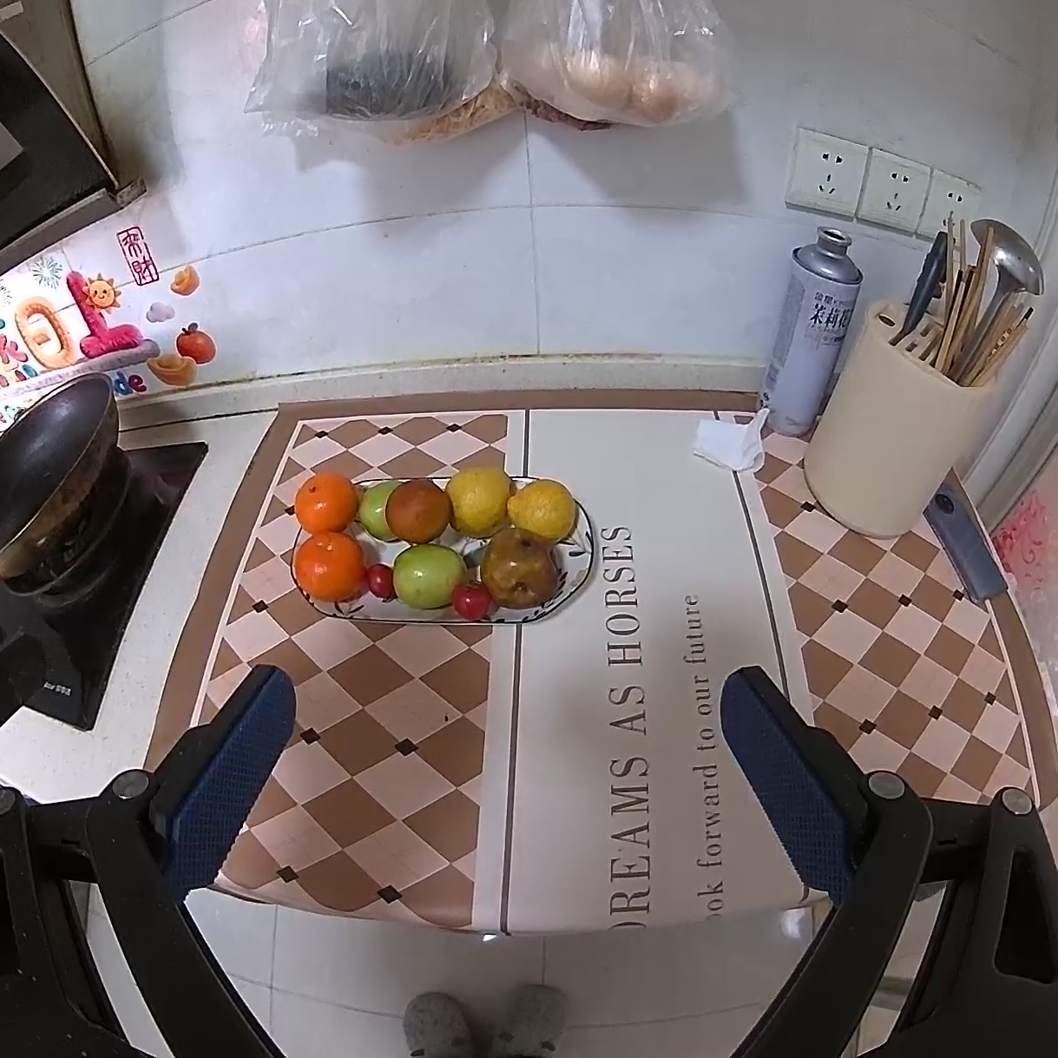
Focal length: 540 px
Is the brown pear at pixel (516, 561) small enough across to fit a 90 mm opening? Answer yes or no.

yes

Which one is farther, camera-wise: the brown pear at pixel (516, 561) or the oval plate?

the oval plate

